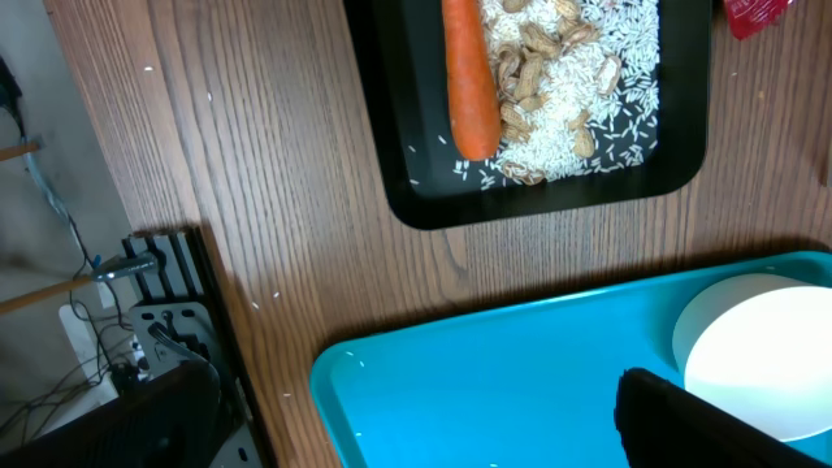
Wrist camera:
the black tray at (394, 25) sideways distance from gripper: 1.4cm to the left
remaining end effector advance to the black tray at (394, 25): 22.5cm
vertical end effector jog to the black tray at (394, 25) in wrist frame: 7.4cm up
